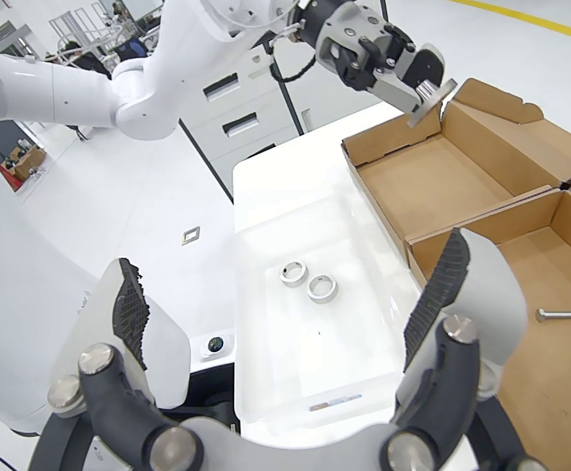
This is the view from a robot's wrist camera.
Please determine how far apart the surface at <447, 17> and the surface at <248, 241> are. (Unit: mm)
3495 millimeters
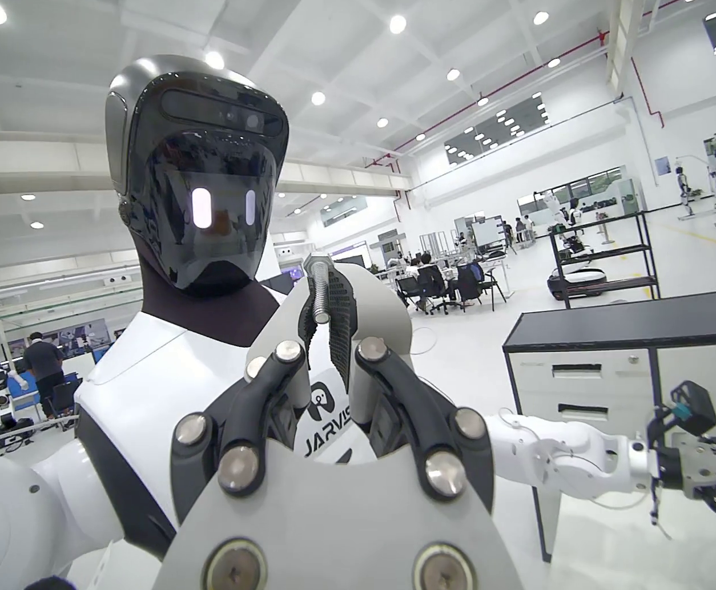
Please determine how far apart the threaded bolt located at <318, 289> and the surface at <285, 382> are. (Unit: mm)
52 millimeters
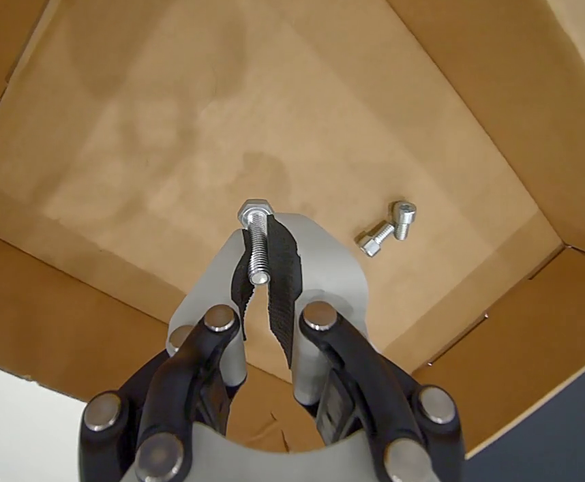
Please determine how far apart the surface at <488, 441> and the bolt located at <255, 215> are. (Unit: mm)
203 millimeters
